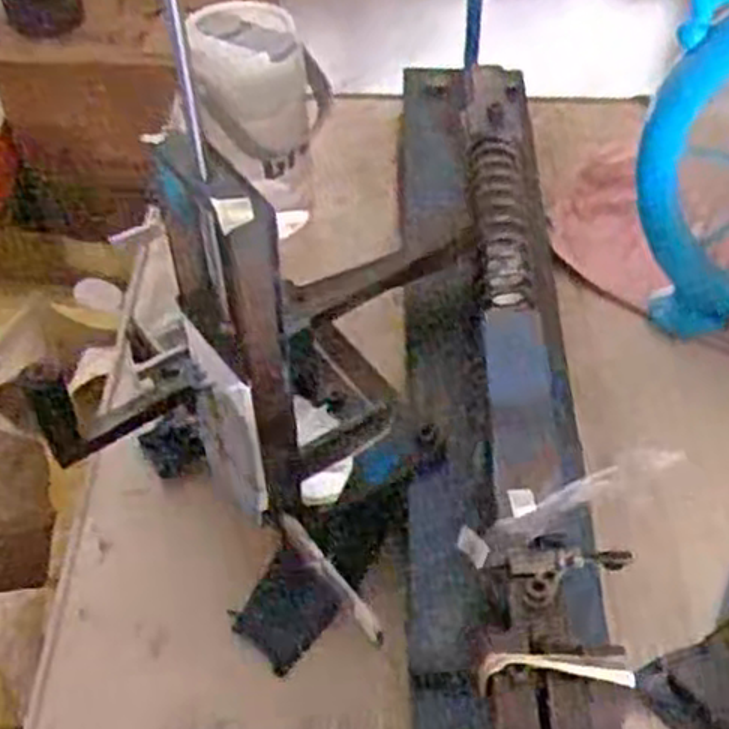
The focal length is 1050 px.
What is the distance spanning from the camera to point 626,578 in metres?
0.61

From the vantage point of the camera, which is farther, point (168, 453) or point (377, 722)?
point (168, 453)

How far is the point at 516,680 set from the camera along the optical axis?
1.234 feet

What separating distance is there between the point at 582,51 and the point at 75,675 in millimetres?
1077

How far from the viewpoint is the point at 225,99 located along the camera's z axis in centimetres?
73.0

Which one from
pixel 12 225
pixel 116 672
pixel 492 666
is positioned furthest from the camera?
pixel 12 225

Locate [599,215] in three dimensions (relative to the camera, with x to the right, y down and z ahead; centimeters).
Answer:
(18.1, -11.4, 80.8)

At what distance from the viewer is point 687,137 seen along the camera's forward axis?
0.64 meters

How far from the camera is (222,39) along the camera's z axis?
71.5cm

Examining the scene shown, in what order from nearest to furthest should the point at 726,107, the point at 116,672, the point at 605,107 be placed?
1. the point at 116,672
2. the point at 726,107
3. the point at 605,107

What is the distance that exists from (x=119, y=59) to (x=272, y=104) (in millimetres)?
524

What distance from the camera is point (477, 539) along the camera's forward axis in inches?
16.90

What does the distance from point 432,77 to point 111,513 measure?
1.514ft

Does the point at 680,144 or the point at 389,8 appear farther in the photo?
the point at 389,8

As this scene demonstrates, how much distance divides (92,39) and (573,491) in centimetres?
94.5

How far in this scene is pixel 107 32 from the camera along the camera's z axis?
1183 mm

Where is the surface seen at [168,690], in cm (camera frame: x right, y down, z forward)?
(-10.3, 17.2, 55.1)

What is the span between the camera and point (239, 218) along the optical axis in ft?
1.28

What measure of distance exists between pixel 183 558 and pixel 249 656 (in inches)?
3.15

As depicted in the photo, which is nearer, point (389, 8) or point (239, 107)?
point (239, 107)

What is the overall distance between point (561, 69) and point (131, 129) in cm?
56.5

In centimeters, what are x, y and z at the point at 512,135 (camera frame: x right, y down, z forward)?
(8.6, -13.1, 61.1)

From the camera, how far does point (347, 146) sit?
2.859 ft
